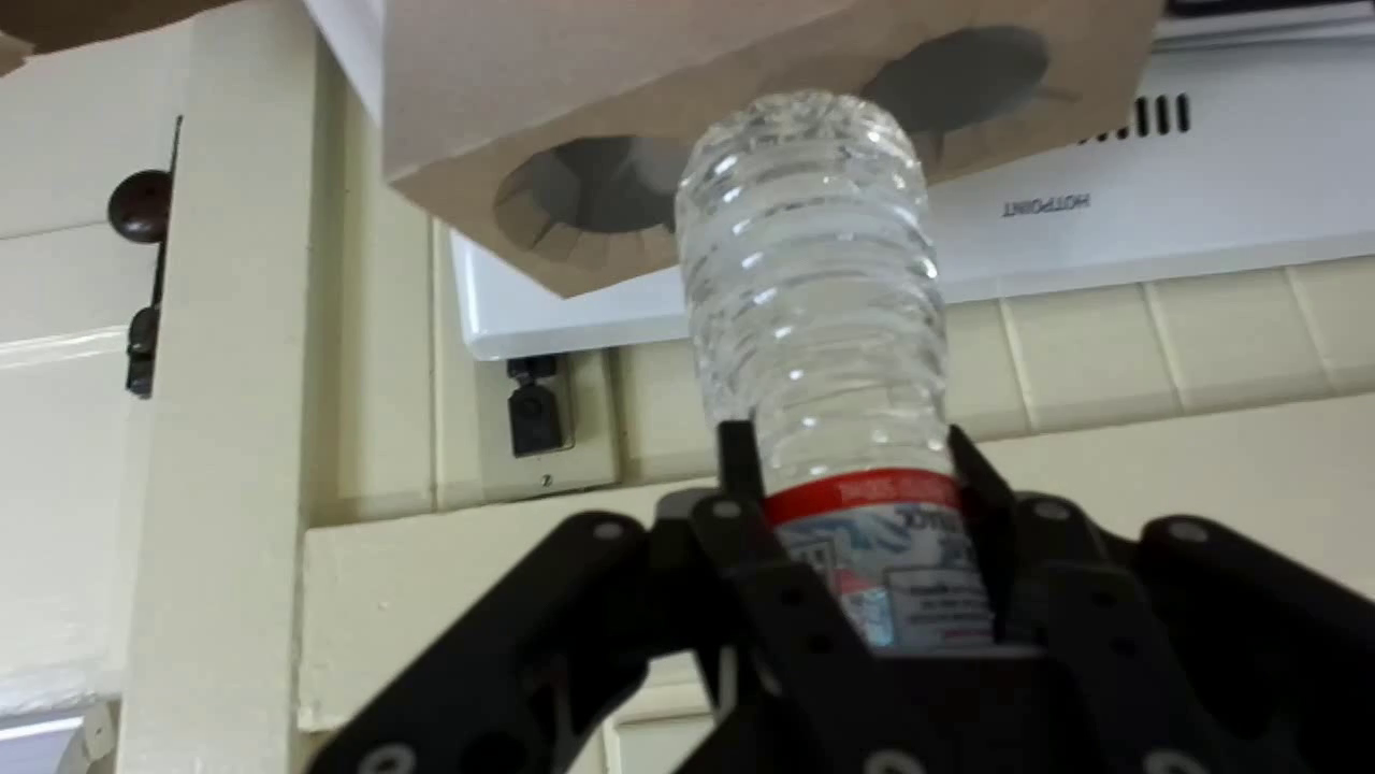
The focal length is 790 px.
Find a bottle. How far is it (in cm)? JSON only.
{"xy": [815, 290], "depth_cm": 15.5}
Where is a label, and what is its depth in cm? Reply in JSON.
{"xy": [892, 559], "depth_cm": 12.7}
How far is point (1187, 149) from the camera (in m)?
0.41
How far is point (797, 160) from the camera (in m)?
0.17
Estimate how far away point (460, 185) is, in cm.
23.8
